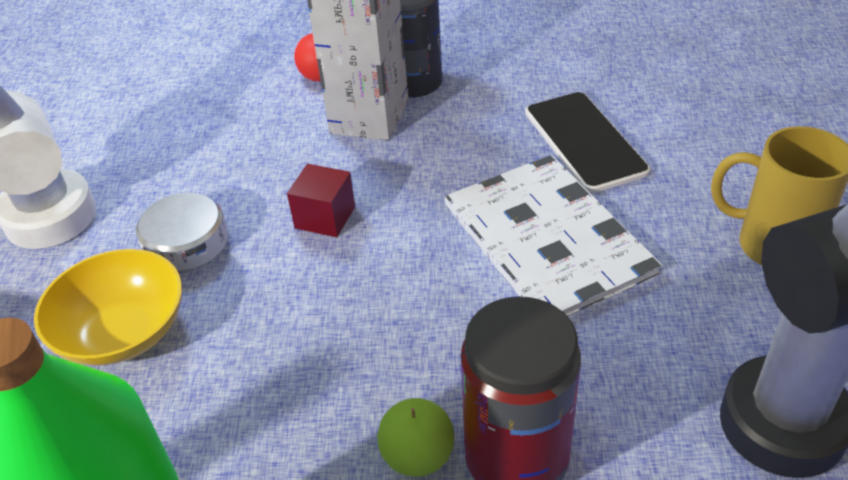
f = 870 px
From this vantage point, how far off is the cube located at column 321, row 200?
Answer:
Approx. 844 millimetres
Are the camera and the spot at pixel column 773, row 396 more than 410 millimetres apart? (yes/no)
Answer:
Yes
From where this photo was taken, how far away is the spot at pixel column 192, row 106?
Answer:
Approx. 1050 millimetres
Camera-to-phone located at column 587, row 142 range?
Answer:
Approx. 947 millimetres
The bowl located at column 109, row 307 closer than 500 millimetres to the lens? (yes/no)
Answer:
No
Between the spot at pixel column 527, row 257 and the spot at pixel column 580, row 419, which is further from where the shot was taken?
Answer:
The spot at pixel column 527, row 257
